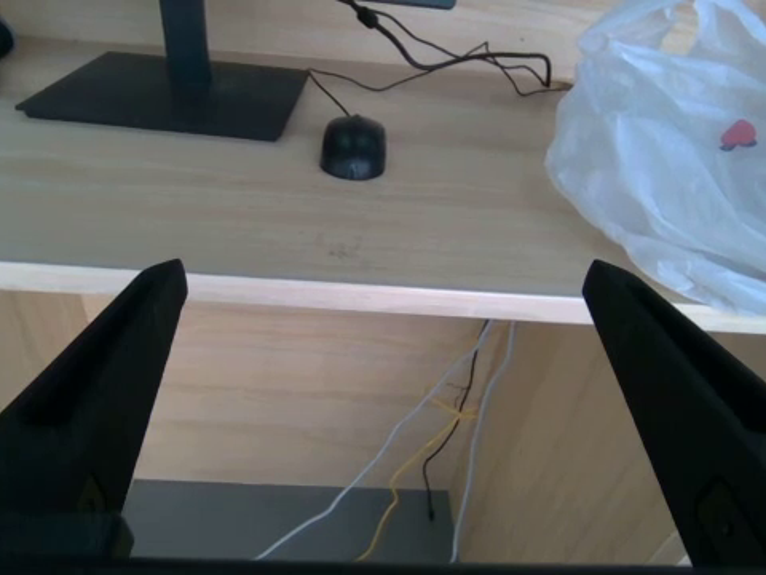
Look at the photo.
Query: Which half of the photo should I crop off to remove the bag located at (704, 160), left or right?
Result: right
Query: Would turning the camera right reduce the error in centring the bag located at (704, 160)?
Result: yes
